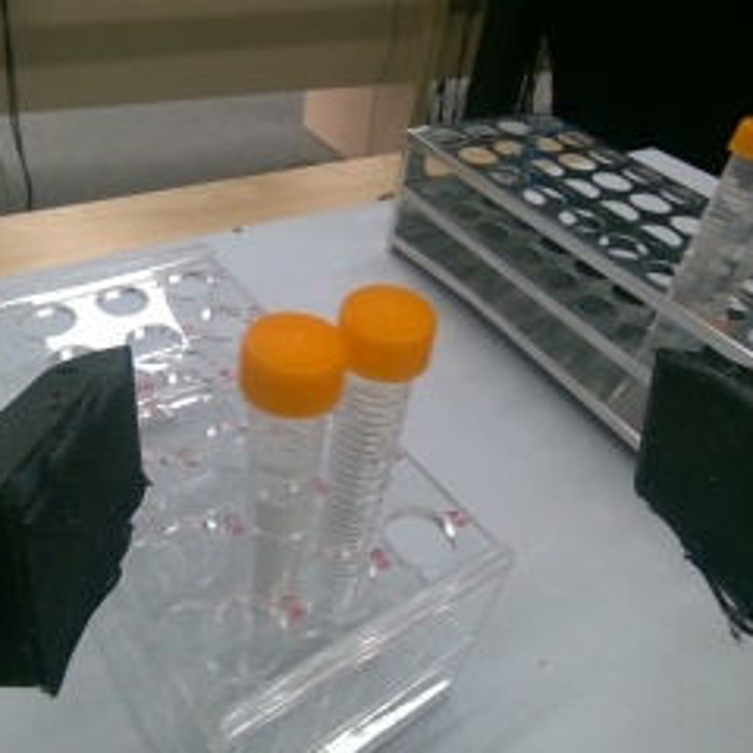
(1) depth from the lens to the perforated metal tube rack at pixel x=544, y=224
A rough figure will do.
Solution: The camera is 29 centimetres from the perforated metal tube rack at pixel x=544, y=224.
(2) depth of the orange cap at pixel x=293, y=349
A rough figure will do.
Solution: The camera is 13 centimetres from the orange cap at pixel x=293, y=349.
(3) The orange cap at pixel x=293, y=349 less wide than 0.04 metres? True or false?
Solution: true
